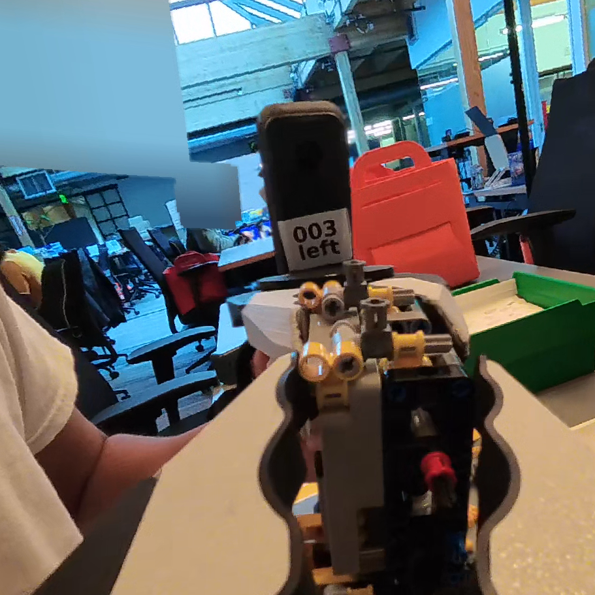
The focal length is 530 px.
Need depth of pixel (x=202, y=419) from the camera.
1.462m.

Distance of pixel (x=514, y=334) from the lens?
The camera is 0.564m from pixel (x=514, y=334).

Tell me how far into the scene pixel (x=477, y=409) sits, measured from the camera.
The depth is 0.122m.

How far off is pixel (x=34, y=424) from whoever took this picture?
0.401m, roughly.

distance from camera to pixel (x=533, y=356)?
It's about 0.575m away.

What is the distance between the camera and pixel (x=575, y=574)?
The camera is 0.061m from pixel (x=575, y=574).

